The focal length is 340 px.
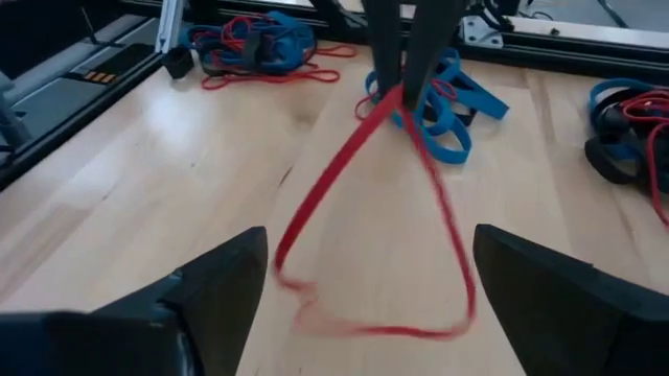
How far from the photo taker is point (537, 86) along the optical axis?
42.7 centimetres

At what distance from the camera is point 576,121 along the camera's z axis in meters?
0.38

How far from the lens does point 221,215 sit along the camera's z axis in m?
0.28

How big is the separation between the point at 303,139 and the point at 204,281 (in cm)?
28.4

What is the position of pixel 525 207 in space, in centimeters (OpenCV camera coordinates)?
(16.3, 1.8, 28.7)

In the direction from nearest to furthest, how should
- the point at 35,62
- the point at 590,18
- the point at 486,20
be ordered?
the point at 486,20
the point at 35,62
the point at 590,18

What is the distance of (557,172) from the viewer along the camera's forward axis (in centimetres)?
31.8

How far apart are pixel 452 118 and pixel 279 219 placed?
20.4 centimetres

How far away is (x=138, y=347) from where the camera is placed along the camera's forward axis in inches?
1.93

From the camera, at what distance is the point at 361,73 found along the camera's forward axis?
440mm

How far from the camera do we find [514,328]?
0.09 meters

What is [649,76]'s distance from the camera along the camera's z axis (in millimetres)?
424

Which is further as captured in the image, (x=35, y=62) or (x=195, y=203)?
(x=35, y=62)

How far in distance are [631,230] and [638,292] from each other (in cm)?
27.9

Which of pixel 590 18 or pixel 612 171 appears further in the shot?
pixel 590 18

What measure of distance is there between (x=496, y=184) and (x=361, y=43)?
0.30 meters

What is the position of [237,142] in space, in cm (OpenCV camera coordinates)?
(-9.5, -4.4, 33.9)

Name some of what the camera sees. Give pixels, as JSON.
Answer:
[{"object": "red rubber band", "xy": [355, 179]}]
